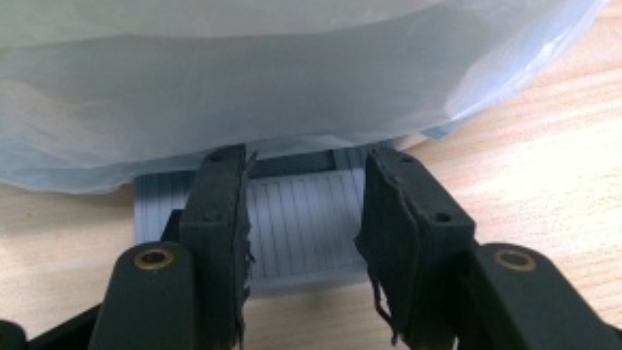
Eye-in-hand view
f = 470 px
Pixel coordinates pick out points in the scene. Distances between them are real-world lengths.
Measured point to point, pixel (216,301) and pixel (370,99) are 0.043 m apart.
The distance from the camera to pixel (63,248) is 0.120 m.
From the viewpoint of this photo, pixel (411,205) is 0.077 m away.
The range from the camera to pixel (370,99) is 0.082 m.
The range from the camera to pixel (216,301) is 0.073 m.
Along the camera's viewing axis, pixel (150,92) is 0.068 m out.
From where the picture was taken, pixel (353,109) is about 0.084 m away.
Relative to the camera, pixel (381,244) sits at a depth of 0.090 m.
